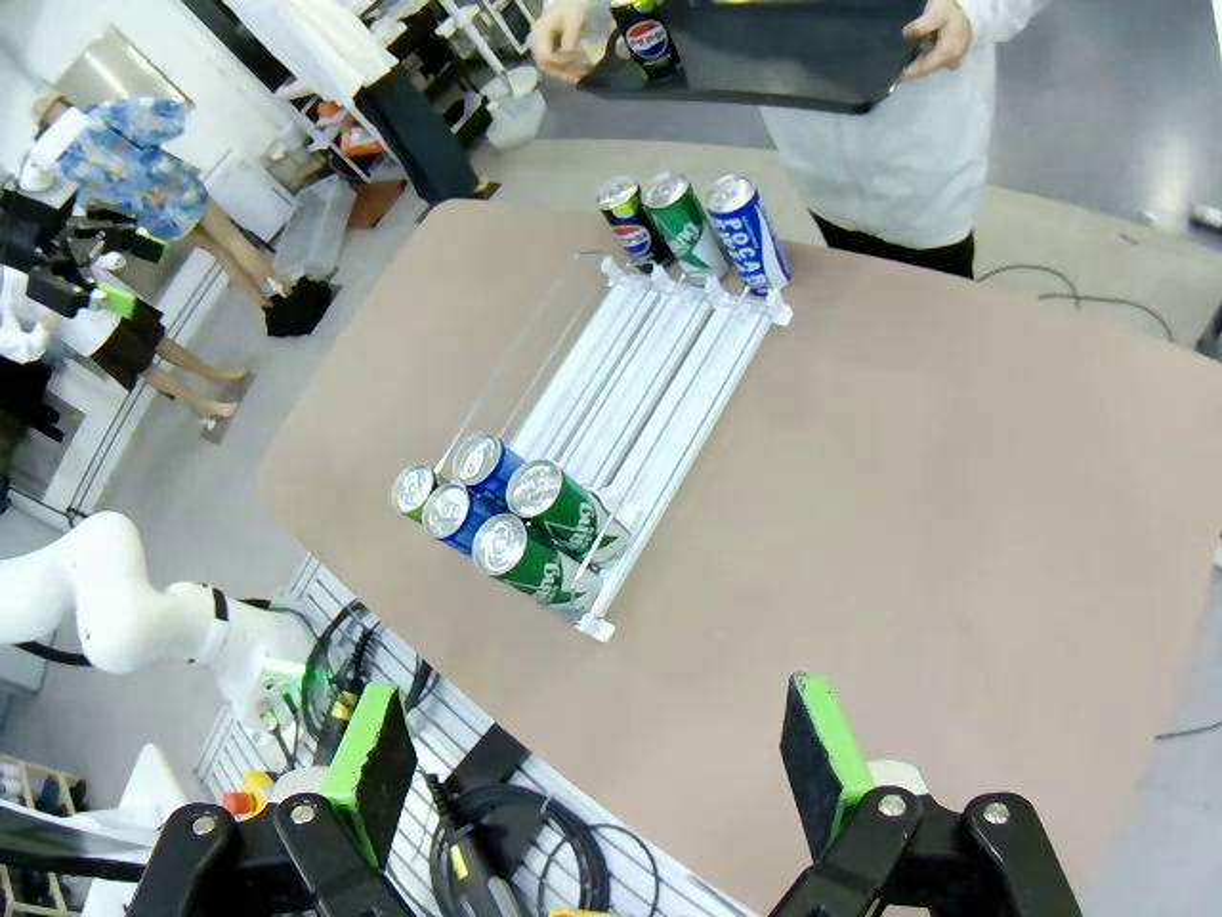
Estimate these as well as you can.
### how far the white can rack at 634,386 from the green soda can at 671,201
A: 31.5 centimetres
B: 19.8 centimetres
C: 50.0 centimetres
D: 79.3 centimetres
B

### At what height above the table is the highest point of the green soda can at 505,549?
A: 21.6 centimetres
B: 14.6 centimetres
B

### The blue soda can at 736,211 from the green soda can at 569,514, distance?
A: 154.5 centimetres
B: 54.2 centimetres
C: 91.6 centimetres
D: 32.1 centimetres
D

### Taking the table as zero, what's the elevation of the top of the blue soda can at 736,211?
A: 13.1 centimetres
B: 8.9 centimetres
A

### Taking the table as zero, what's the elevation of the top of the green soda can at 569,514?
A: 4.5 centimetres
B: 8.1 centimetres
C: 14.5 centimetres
C

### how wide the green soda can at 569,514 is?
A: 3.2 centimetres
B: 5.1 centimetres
B

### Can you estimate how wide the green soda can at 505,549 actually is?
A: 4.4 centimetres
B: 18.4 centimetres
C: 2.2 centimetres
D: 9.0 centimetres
A

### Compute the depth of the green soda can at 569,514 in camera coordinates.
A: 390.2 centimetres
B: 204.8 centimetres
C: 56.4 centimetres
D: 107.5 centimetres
C

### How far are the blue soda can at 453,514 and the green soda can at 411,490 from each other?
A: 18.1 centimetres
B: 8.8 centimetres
B

